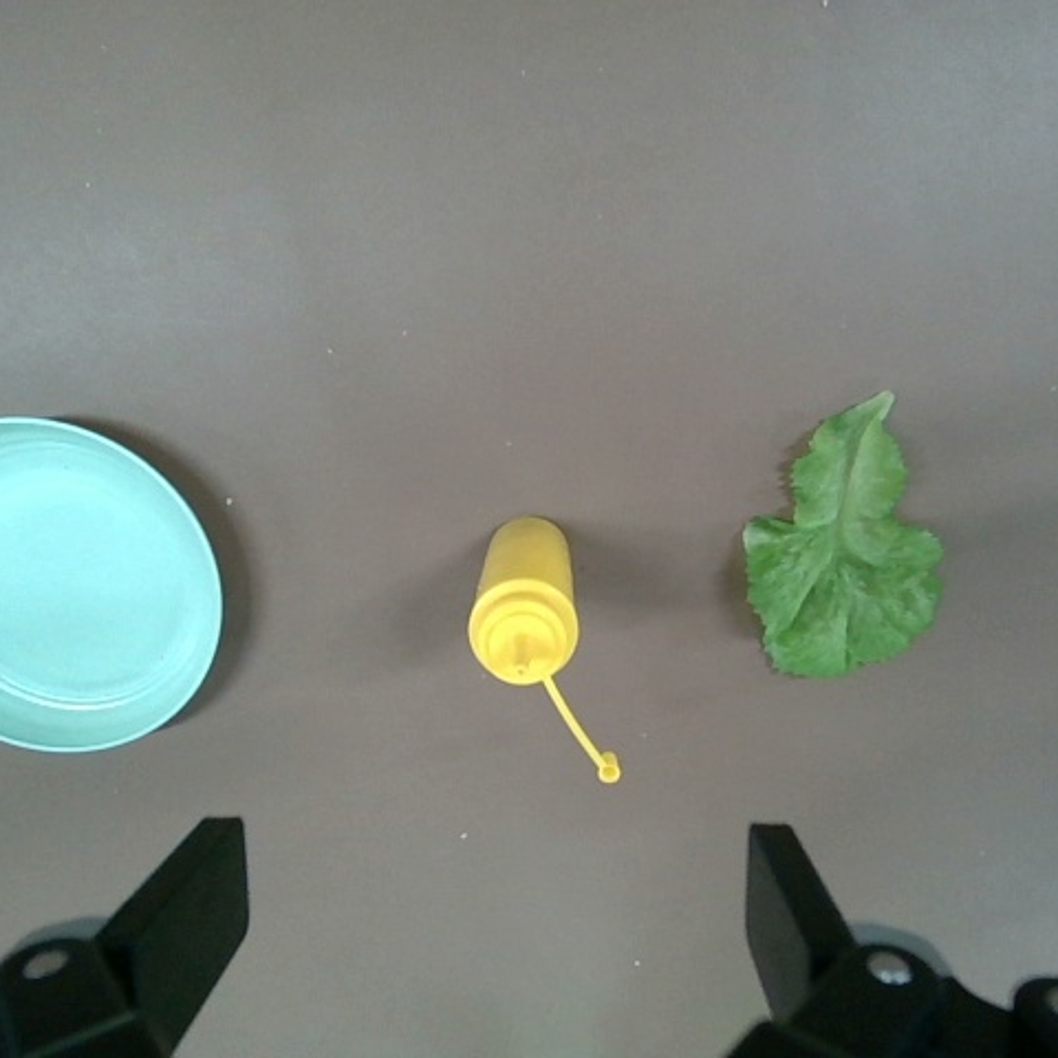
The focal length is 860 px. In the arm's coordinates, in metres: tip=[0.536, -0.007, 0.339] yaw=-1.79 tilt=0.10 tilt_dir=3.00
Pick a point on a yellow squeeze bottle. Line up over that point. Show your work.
Yellow squeeze bottle: pixel (523, 627)
Going straight down, the gripper lands at: (531, 511)
Error right in the picture ~ -0.001 m
Error up in the picture ~ -0.021 m
Picture right, in the arm's axes = (cos(yaw), sin(yaw)) = (cos(-1.79), sin(-1.79)) = (-0.217, -0.976)
Picture up, in the arm's axes = (-sin(yaw), cos(yaw)) = (0.976, -0.217)
Move = error right * picture right + error up * picture up = -0.001 * (-0.217, -0.976) + (-0.021) * (0.976, -0.217) = (-0.020, 0.006) m
New position = tip + move = (0.536, -0.007) + (-0.020, 0.006) = (0.516, -0.001) m
Length of the move = sqrt((-0.020)**2 + 0.006**2) = 0.021 m
Lined up already (within 0.02 m)? 0.021 >= 0.02, so no
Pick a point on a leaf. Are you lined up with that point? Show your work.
Leaf: pixel (843, 583)
Going straight down, the gripper lands at: (531, 511)
Error right in the picture ~ 0.182 m
Error up in the picture ~ -0.044 m
Picture right, in the arm's axes = (cos(yaw), sin(yaw)) = (cos(-1.79), sin(-1.79)) = (-0.217, -0.976)
Picture up, in the arm's axes = (-sin(yaw), cos(yaw)) = (0.976, -0.217)
Move = error right * picture right + error up * picture up = 0.182 * (-0.217, -0.976) + (-0.044) * (0.976, -0.217) = (-0.082, -0.168) m
New position = tip + move = (0.536, -0.007) + (-0.082, -0.168) = (0.454, -0.175) m
Length of the move = sqrt((-0.082)**2 + (-0.168)**2) = 0.187 m
Lined up (within 0.02 m)? 0.187 >= 0.02, so no
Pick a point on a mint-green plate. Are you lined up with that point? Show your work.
Mint-green plate: pixel (42, 589)
Going straight down, the gripper lands at: (531, 511)
Error right in the picture ~ -0.288 m
Error up in the picture ~ -0.043 m
Picture right, in the arm's axes = (cos(yaw), sin(yaw)) = (cos(-1.79), sin(-1.79)) = (-0.217, -0.976)
Picture up, in the arm's axes = (-sin(yaw), cos(yaw)) = (0.976, -0.217)
Move = error right * picture right + error up * picture up = -0.288 * (-0.217, -0.976) + (-0.043) * (0.976, -0.217) = (0.021, 0.290) m
New position = tip + move = (0.536, -0.007) + (0.021, 0.290) = (0.557, 0.283) m
Length of the move = sqrt(0.021**2 + 0.290**2) = 0.291 m
Lined up (within 0.02 m)? 0.291 >= 0.02, so no
